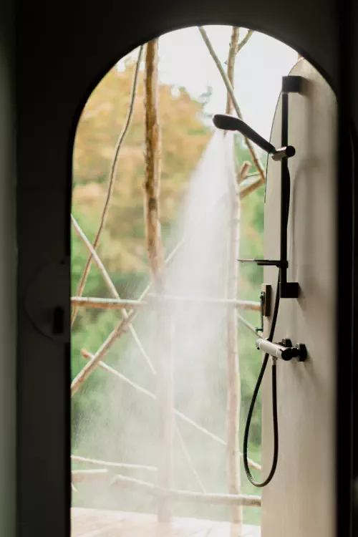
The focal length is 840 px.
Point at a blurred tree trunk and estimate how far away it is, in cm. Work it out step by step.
Position in the image: (233, 317)
Opposite edges: (233, 27), (236, 532)
Size in the image = √((236 - 233)² + (532 - 27)²) = 505 px
Physical size ≈ 196.2 cm
Distance = focal length · physical size / size in the image = 840 · 196.2 / 505 = 326.4 cm
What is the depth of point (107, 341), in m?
3.290
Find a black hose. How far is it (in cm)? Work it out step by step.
Position in the image: (260, 381)
Opposite edges: (255, 486), (288, 170)
Size in the image = √((288 - 255)² + (486 - 170)²) = 318 px
Physical size ≈ 98.3 cm
Distance = focal length · physical size / size in the image = 840 · 98.3 / 318 = 259.7 cm
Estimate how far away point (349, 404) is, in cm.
217.9
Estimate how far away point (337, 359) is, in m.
2.206
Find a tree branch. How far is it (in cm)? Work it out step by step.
Position in the image: (112, 180)
Opposite edges: (71, 324), (142, 45)
Size in the image = √((142 - 71)² + (324 - 45)²) = 288 px
Physical size ≈ 111.4 cm
Distance = focal length · physical size / size in the image = 840 · 111.4 / 288 = 324.9 cm
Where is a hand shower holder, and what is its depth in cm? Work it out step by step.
Position in the image: (286, 187)
Opposite edges: (281, 297), (288, 76)
Size in the image = √((288 - 281)² + (297 - 76)²) = 221 px
Physical size ≈ 64.5 cm
Distance = focal length · physical size / size in the image = 840 · 64.5 / 221 = 245.2 cm
